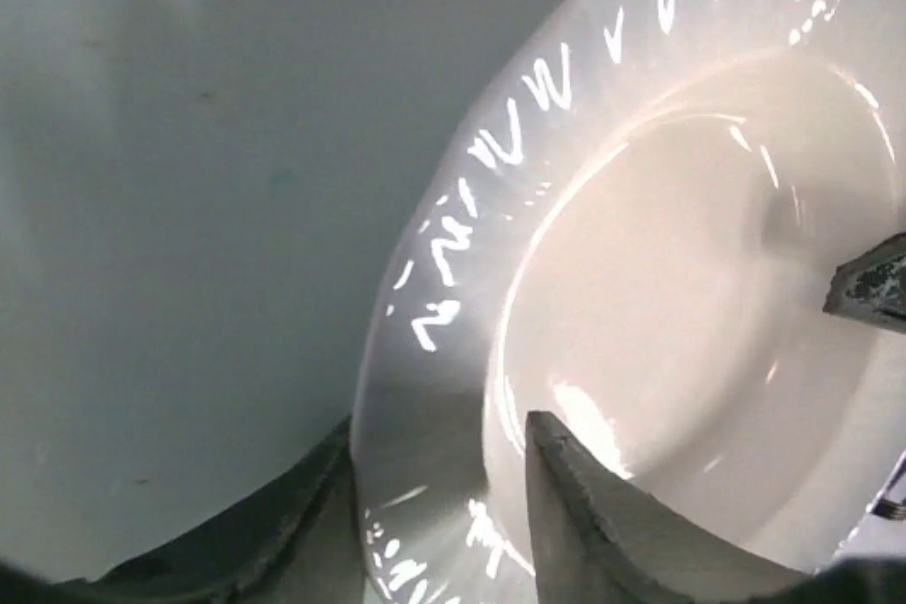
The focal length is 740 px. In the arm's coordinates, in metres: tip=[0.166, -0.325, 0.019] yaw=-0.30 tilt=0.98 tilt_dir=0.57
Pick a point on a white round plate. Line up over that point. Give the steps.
White round plate: pixel (731, 121)
Where the gripper would land: (440, 424)
Offset right in the image ~ 0.068 m
Offset up in the image ~ 0.062 m
Image right, in the arm's axes = (cos(yaw), sin(yaw)) = (cos(-0.30), sin(-0.30)) = (0.955, -0.296)
Image up, in the arm's axes = (-sin(yaw), cos(yaw)) = (0.296, 0.955)
Move = offset right * image right + offset up * image up = 0.068 * (0.955, -0.296) + 0.062 * (0.296, 0.955) = (0.083, 0.039) m
Goal = tip + move = (0.166, -0.325) + (0.083, 0.039) = (0.249, -0.286) m
Length of the move = sqrt(0.083**2 + 0.039**2) = 0.092 m
Lined up already (within 0.02 m)? 0.092 >= 0.02, so no
